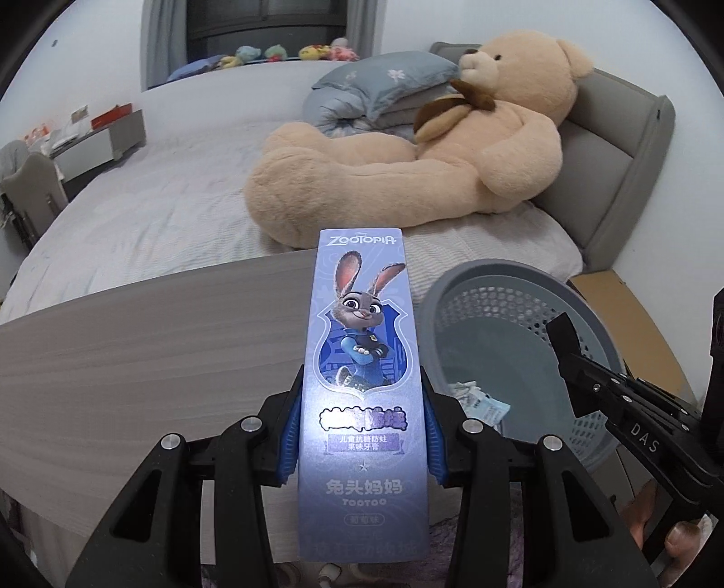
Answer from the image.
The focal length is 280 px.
the desk at (150, 344)-the toothpaste box at (362, 362) closer to camera: toothpaste box
extra depth of pixel (226, 210) over pixel (567, 352) (centimetres): 42.3
pixel (416, 75) or pixel (581, 433) in front: pixel (581, 433)
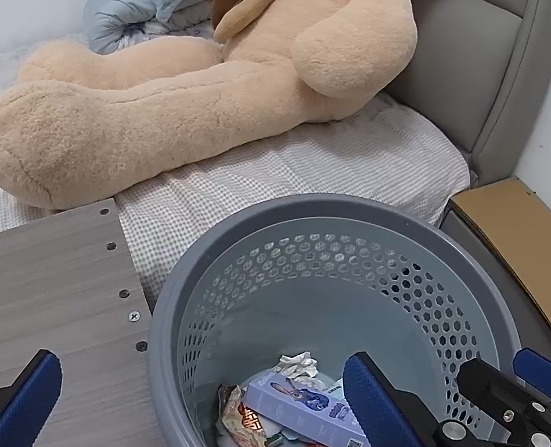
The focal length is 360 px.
pixel (481, 79)-the large tan teddy bear at (157, 98) closer to camera: large tan teddy bear at (157, 98)
extra depth of pixel (150, 98) over pixel (100, 225) (centimetres): 17.0
pixel (363, 243) or pixel (278, 343) in front: pixel (363, 243)
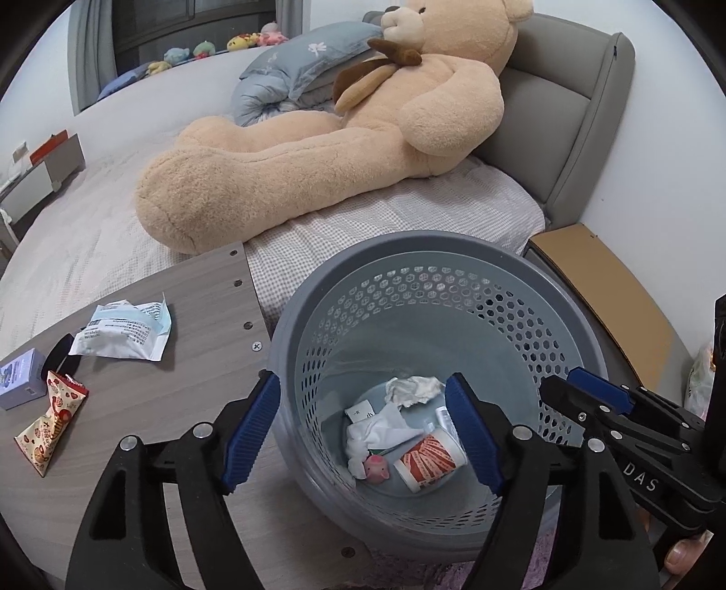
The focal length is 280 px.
the torn white-blue packet at (125, 334)-the red-striped paper cup at (429, 461) closer to camera: torn white-blue packet
extra depth of the grey perforated trash basket at (436, 254) over the worktop at (150, 409) (centimetres): 10.8
pixel (389, 259) or pixel (339, 428) in front: pixel (389, 259)
